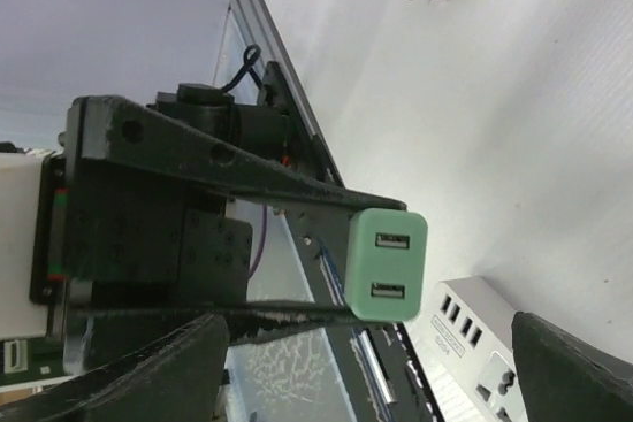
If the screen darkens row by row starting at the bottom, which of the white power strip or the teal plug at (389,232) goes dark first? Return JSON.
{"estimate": "the white power strip"}
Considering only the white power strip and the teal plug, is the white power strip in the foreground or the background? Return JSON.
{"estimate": "the background"}
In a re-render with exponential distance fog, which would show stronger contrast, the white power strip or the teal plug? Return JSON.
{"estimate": "the teal plug"}
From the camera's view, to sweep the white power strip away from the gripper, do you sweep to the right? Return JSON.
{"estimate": "yes"}
